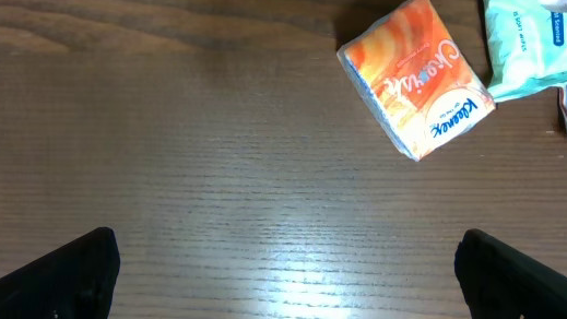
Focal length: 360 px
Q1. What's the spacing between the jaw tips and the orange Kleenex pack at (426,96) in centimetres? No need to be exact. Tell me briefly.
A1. 12 cm away.

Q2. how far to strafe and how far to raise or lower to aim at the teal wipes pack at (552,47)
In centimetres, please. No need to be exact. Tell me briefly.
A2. Roughly 14 cm to the right and 3 cm up.

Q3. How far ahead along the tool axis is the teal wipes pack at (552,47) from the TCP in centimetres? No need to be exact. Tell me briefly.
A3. 11 cm more.

